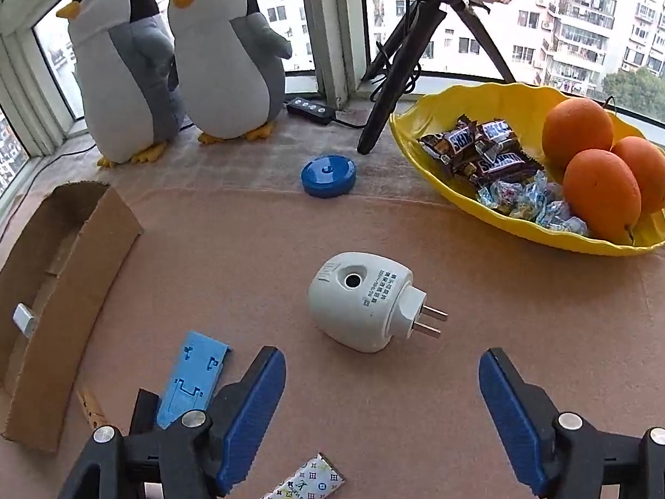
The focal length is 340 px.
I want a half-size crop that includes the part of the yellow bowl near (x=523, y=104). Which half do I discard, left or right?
left
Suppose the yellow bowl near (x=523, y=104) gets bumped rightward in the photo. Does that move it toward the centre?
no
